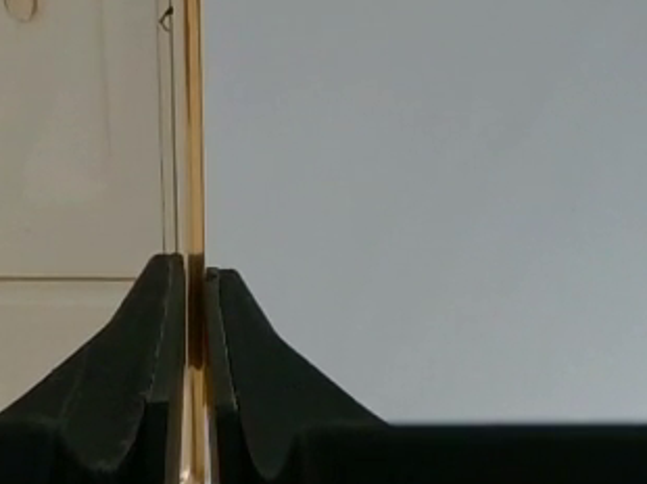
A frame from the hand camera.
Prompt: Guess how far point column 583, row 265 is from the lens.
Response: About 27.5 in.

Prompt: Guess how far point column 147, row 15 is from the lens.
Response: About 7.7 in.

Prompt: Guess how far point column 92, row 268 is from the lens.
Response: About 8.8 in.

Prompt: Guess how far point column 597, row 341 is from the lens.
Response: About 28.8 in.

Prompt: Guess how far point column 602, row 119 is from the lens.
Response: About 25.3 in.

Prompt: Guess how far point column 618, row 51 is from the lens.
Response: About 24.4 in.

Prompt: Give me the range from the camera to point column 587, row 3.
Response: About 23.7 in.

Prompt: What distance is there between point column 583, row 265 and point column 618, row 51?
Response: About 6.9 in.

